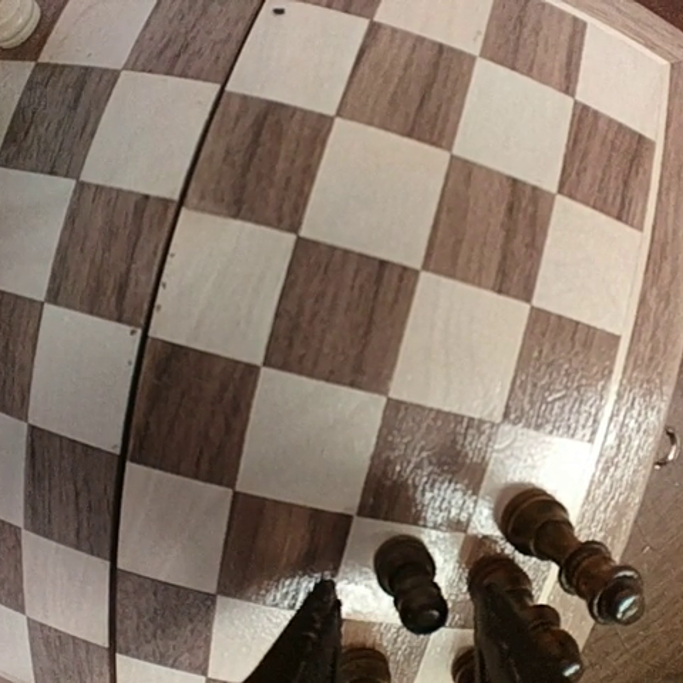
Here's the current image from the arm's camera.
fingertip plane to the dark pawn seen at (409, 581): 0.7 cm.
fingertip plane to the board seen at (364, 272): 4.3 cm.
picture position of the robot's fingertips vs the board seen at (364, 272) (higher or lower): Lower.
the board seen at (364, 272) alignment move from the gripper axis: 1.1 cm to the left and 5.9 cm up.
